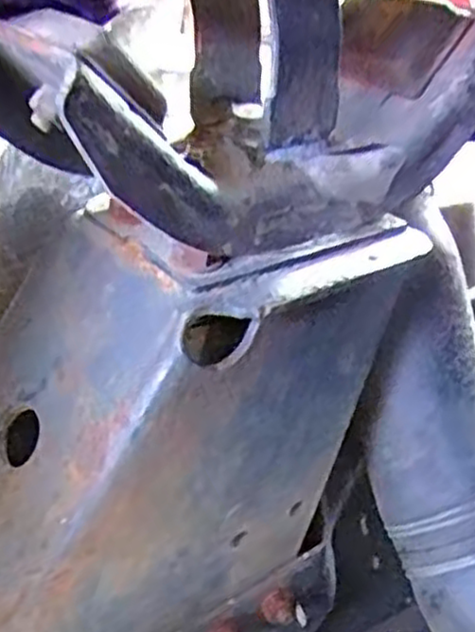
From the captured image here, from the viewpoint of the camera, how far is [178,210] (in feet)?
0.801

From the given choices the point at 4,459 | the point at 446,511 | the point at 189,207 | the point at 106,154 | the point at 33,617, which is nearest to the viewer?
the point at 106,154

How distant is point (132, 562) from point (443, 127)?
222mm

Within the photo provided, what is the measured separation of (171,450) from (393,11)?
0.211 metres

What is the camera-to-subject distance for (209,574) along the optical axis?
1.112 feet

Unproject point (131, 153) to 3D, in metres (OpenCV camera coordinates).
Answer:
(-0.031, -0.048, 0.223)

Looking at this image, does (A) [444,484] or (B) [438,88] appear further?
(A) [444,484]

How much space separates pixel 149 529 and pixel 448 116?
211mm

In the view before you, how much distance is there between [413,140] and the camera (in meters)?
0.315

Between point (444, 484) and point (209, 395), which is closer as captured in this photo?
point (209, 395)

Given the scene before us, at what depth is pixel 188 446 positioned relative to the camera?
29.1 centimetres

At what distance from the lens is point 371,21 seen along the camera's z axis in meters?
0.333

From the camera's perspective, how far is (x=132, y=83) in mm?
235

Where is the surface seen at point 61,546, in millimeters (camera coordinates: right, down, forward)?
(-65, 85, 277)

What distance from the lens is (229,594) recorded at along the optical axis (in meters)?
0.356

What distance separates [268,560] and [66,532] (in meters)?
0.120

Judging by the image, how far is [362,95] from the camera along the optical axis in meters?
0.333

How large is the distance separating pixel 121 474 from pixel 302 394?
0.087 m

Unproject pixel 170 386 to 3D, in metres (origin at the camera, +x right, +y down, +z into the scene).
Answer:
(-0.024, 0.025, 0.269)

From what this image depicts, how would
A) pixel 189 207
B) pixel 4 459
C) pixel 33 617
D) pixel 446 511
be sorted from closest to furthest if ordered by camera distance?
pixel 189 207
pixel 33 617
pixel 4 459
pixel 446 511

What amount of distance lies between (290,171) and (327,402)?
0.361 feet

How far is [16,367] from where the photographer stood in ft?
1.040

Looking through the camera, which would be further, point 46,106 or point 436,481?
point 436,481
